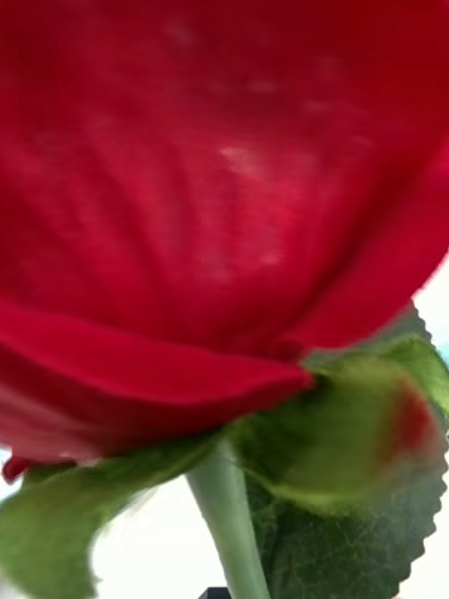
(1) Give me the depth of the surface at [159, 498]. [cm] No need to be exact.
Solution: That's 30 cm.
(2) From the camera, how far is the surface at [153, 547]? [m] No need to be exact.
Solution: About 0.29 m from the camera.
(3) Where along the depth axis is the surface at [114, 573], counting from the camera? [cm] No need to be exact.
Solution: Somewhere near 28 cm.
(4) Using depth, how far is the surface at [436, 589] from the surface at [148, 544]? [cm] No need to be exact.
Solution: Around 18 cm, point to point.
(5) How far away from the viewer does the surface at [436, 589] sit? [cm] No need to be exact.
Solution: Somewhere near 34 cm.
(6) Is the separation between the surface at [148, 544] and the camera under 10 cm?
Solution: No.
